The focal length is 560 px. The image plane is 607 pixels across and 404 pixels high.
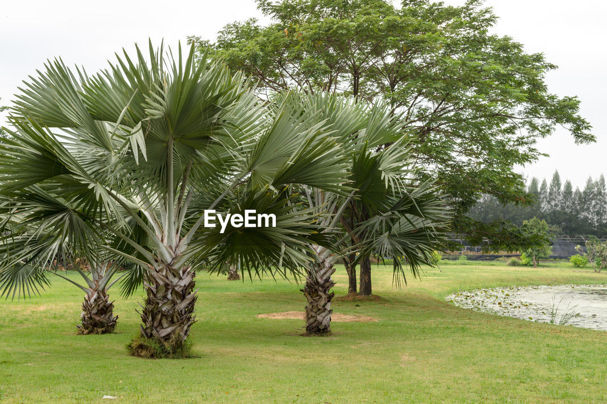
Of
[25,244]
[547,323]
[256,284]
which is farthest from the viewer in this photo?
[256,284]

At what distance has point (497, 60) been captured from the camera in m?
19.5

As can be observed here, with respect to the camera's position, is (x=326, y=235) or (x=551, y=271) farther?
(x=551, y=271)

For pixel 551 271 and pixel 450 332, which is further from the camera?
pixel 551 271

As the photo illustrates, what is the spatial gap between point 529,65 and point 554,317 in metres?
9.18

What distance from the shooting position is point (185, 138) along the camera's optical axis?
302 inches

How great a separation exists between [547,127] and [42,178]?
1738 cm

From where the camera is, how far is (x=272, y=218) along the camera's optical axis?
7.19m

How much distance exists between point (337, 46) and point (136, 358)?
13.2 metres

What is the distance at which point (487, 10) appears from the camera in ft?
65.8

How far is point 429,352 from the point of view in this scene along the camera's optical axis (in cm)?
950

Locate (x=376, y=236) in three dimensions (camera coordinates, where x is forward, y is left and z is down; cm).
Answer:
(1100, -143, 68)

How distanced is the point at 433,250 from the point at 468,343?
1855 millimetres

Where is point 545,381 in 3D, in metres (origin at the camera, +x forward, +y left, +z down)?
(7.21, -3.15, 2.33)

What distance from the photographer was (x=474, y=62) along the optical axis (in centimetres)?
1709

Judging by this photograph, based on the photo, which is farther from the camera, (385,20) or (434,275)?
(434,275)

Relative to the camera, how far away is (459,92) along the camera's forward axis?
1785 cm

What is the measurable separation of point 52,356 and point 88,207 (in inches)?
93.2

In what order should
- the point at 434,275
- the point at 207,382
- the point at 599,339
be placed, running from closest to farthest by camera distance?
the point at 207,382 → the point at 599,339 → the point at 434,275

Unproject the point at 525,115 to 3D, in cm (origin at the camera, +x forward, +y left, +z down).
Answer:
(1931, -762, -298)

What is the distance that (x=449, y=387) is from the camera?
6.85 meters

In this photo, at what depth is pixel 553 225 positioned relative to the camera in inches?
2854

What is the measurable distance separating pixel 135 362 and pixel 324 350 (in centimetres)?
332
